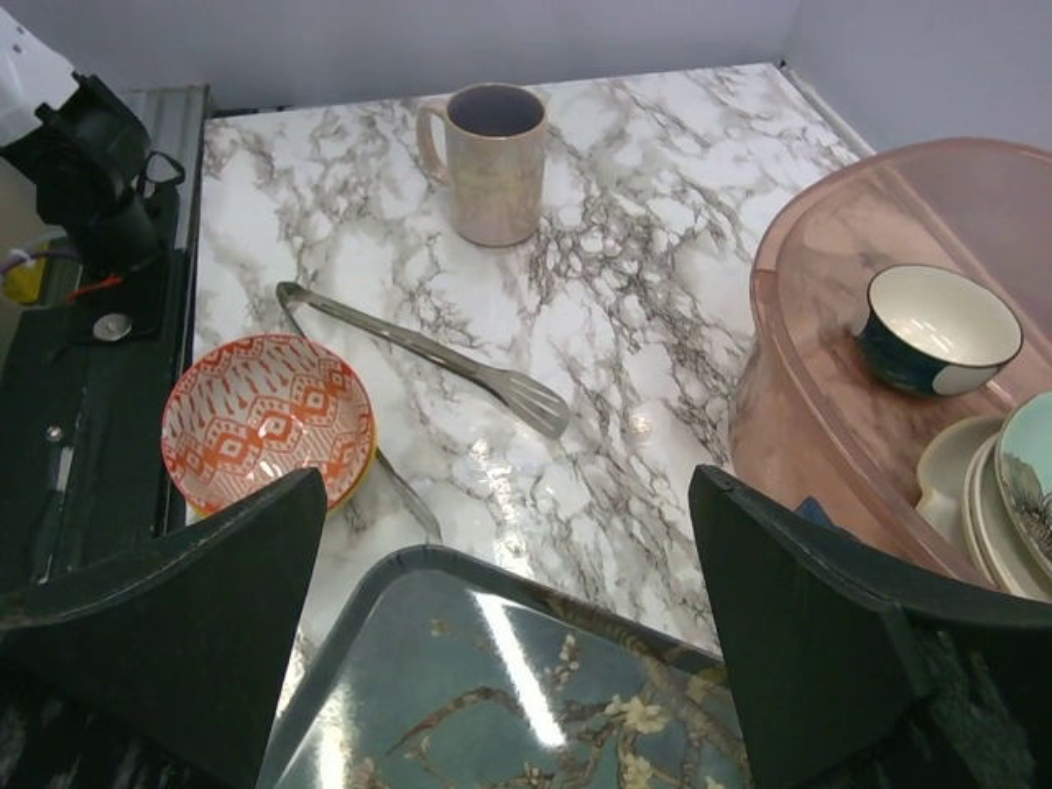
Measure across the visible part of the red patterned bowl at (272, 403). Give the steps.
Real size ≈ 11.6 cm
Edge pixels: (164, 428), (372, 417)
Apparent size = √((372 - 164)² + (428 - 417)²) = 208 px
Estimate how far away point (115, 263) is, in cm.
54.4
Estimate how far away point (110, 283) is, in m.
0.546
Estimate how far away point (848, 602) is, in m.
0.075
